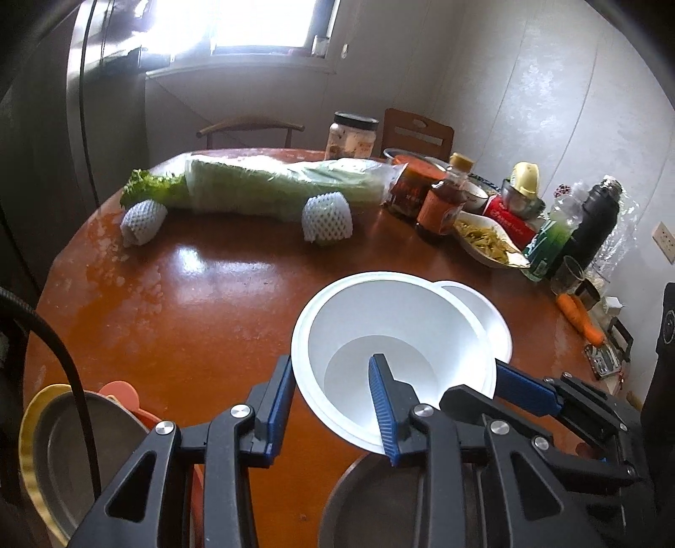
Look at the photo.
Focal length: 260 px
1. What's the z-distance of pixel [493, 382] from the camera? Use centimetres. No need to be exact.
11 cm
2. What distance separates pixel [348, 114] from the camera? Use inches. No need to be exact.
18 in
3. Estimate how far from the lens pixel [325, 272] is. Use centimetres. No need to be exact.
30 cm
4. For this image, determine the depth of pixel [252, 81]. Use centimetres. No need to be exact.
85 cm
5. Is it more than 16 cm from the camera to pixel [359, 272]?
yes
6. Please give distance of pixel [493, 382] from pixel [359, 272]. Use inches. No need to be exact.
9 in
